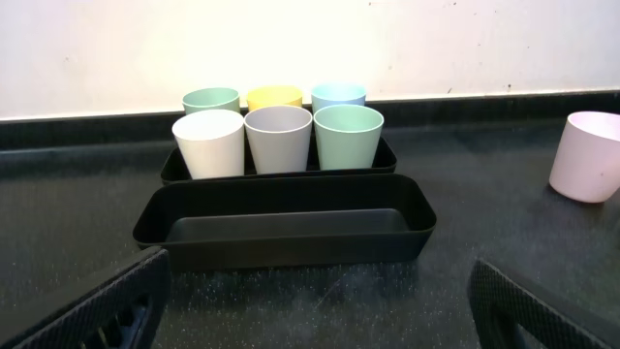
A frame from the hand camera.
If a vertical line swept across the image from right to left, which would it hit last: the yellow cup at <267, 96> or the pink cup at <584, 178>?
the yellow cup
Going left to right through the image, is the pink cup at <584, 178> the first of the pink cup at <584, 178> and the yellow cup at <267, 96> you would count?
no
